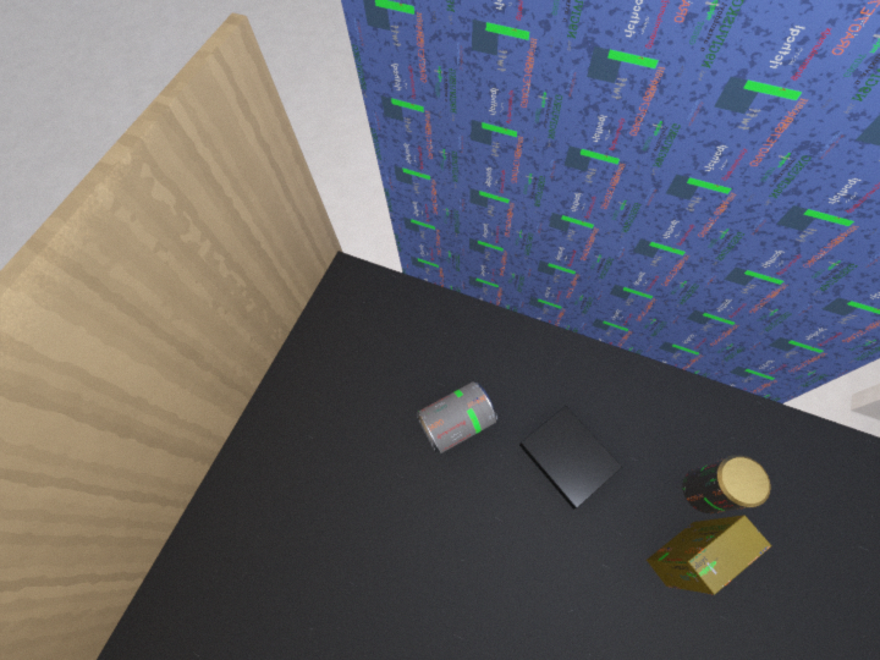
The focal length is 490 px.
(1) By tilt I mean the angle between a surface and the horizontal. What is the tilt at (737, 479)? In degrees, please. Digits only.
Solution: 0
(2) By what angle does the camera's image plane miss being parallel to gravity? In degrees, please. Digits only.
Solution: 65
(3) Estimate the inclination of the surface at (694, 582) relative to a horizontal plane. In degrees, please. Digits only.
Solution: 90
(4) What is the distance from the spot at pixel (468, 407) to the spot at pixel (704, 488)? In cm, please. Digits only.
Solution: 34.6
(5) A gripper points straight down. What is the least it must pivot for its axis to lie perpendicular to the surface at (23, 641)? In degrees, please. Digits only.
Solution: 90
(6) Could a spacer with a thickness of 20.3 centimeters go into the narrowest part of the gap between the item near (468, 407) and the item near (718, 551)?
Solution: Yes
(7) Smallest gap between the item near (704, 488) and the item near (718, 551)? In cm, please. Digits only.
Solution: 1.8
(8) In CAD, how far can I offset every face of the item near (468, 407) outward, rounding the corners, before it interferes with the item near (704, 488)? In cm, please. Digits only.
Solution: 29.7
